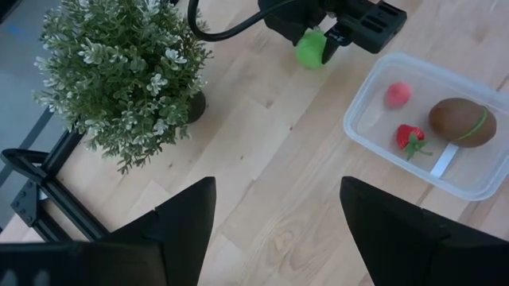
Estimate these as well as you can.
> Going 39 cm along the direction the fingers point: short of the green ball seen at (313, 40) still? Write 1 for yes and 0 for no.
0
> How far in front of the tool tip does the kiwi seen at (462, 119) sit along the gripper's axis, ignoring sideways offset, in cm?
18.5 cm.
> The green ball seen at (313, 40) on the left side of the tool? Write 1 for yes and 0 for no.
0
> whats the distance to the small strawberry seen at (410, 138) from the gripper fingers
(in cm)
27.1 cm.
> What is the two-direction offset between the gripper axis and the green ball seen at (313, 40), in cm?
Right by 6.7 cm, up by 7.2 cm.
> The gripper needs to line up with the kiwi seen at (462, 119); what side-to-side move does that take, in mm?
Right by 222 mm.
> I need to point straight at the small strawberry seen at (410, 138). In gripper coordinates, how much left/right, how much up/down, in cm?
Right by 17.7 cm, down by 4.3 cm.
